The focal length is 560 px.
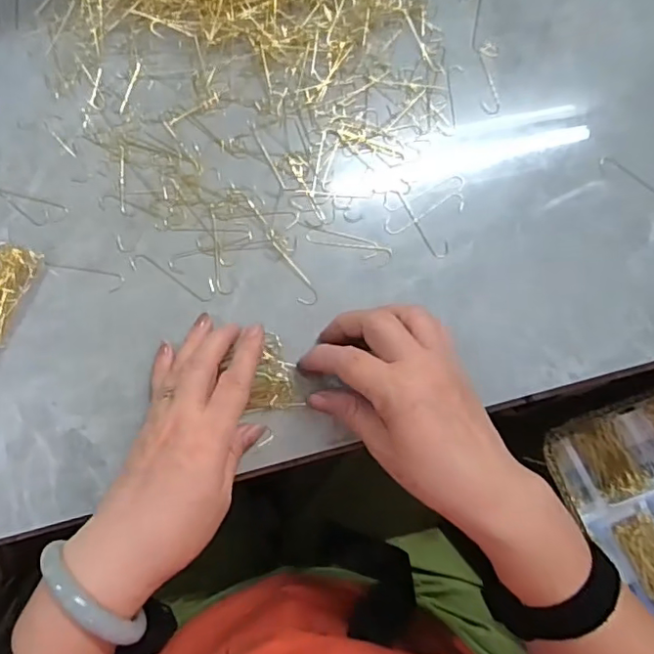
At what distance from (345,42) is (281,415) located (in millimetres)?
294

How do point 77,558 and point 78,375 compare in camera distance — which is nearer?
point 77,558

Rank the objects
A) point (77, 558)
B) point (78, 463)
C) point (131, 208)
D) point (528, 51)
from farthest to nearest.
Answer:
1. point (528, 51)
2. point (131, 208)
3. point (78, 463)
4. point (77, 558)

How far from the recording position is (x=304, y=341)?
0.380 metres

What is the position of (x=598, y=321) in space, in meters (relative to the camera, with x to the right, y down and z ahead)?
(0.186, -0.005, 0.416)

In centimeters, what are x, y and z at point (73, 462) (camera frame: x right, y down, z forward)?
(-16.4, 8.7, 34.3)

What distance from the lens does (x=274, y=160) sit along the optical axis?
0.408 meters

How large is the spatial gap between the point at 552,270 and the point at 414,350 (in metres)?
0.146

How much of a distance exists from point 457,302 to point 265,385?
5.89 inches

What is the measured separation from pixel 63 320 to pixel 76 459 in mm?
94

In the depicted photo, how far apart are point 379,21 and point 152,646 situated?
47.3cm

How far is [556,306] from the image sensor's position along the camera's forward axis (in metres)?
0.413

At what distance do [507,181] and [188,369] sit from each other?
10.86 inches

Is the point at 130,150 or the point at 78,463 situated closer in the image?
the point at 78,463

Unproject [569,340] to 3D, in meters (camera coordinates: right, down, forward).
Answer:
(0.164, 0.008, 0.409)

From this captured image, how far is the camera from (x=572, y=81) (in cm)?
47.0

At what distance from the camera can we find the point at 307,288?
389 millimetres

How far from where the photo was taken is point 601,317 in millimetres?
417

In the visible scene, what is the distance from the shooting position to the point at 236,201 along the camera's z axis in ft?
1.301

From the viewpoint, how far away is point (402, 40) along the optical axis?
1.469 ft

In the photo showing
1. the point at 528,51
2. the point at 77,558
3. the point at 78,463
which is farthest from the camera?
the point at 528,51

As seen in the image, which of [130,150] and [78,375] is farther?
[130,150]

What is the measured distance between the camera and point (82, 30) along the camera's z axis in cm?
40.6
